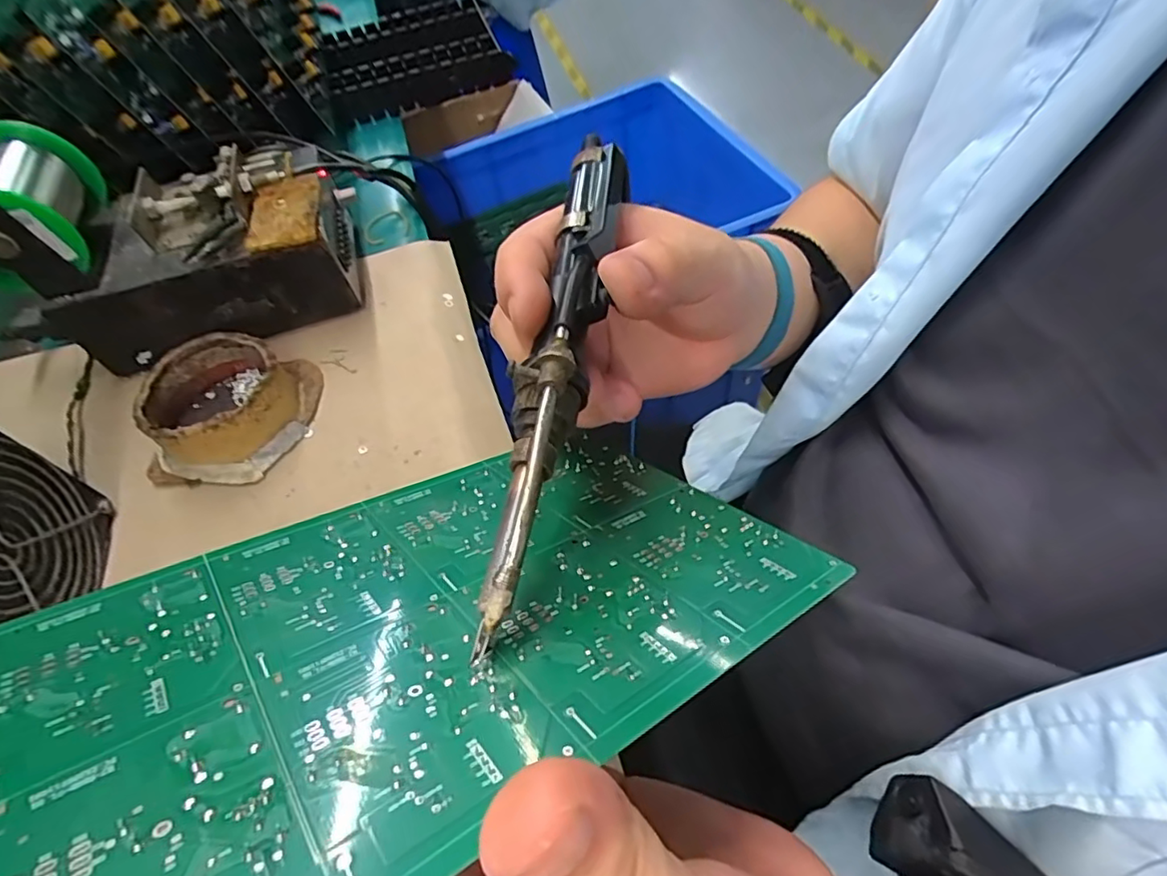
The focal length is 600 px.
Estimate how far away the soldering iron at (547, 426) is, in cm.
18.7
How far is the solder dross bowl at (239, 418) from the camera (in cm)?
37.6
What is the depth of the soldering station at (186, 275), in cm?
42.6
